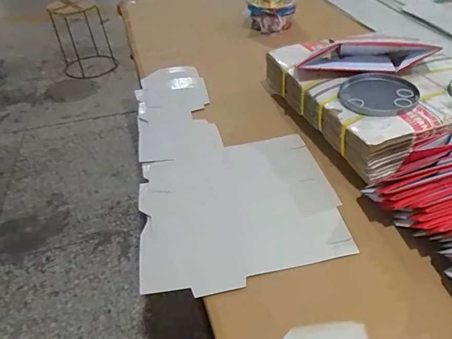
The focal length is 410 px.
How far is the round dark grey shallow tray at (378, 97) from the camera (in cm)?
88.7
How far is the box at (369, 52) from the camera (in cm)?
97.4
